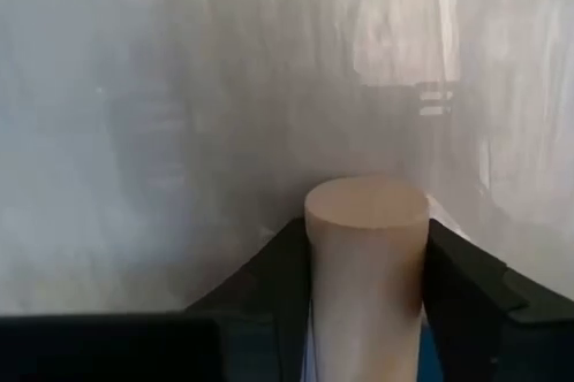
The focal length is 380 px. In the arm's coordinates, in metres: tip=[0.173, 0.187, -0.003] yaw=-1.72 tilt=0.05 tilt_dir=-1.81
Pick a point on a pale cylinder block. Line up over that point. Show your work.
Pale cylinder block: pixel (367, 267)
Spot straight below the gripper: (367, 238)
Gap right in the image ~ -0.003 m
Gap up in the image ~ 0.009 m (measured parallel to the ground, though from here the point appears below the landing spot)
Image right, in the arm's axes = (cos(yaw), sin(yaw)) = (cos(-1.72), sin(-1.72)) = (-0.149, -0.989)
Image up, in the arm's axes = (-sin(yaw), cos(yaw)) = (0.989, -0.149)
Move = gap right * image right + gap up * image up = -0.003 * (-0.149, -0.989) + 0.009 * (0.989, -0.149) = (0.009, 0.002) m
Target = tip + move = (0.173, 0.187) + (0.009, 0.002) = (0.182, 0.189) m
Distance to move = sqrt(0.009**2 + 0.002**2) = 0.009 m
Already lined up (within 0.02 m)? 0.009 < 0.02, so yes
